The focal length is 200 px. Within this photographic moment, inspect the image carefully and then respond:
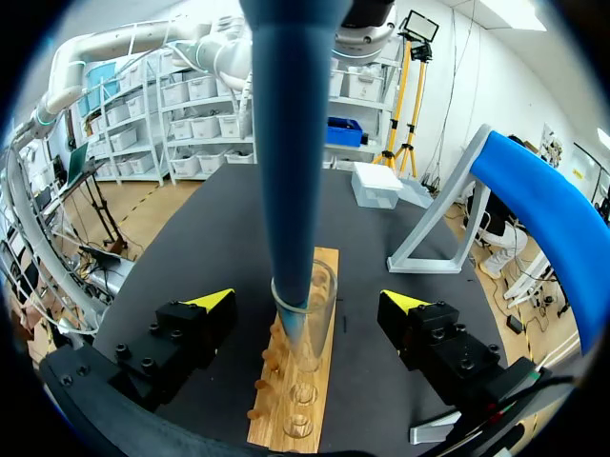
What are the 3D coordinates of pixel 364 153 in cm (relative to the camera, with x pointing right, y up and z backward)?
(60.7, 75.4, -206.1)

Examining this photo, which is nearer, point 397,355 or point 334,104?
point 397,355

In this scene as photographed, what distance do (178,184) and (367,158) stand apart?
2265 millimetres

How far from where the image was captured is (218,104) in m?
1.841

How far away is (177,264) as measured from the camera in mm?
299

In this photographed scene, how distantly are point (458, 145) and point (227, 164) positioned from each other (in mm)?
2664

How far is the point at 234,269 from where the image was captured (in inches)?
12.08

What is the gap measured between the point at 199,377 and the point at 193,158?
220.4cm

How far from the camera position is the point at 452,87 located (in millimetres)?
1468

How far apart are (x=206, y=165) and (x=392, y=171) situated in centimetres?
199.5

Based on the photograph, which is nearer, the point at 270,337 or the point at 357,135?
the point at 270,337

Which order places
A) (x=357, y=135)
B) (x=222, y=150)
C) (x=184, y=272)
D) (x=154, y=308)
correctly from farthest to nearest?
(x=222, y=150) > (x=357, y=135) > (x=184, y=272) > (x=154, y=308)

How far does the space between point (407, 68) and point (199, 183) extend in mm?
2397

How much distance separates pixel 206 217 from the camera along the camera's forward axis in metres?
0.408

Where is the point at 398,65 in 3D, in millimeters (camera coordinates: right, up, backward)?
(726, 1275, -1133)

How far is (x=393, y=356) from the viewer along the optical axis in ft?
0.667

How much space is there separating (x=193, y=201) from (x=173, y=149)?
2226 millimetres

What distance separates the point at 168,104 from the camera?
1463mm

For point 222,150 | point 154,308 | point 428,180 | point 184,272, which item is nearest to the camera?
point 154,308

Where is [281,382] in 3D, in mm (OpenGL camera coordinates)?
(-30, -172, -164)

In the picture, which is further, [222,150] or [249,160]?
[222,150]

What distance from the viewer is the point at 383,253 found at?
1.165 ft

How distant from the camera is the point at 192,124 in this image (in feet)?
5.269
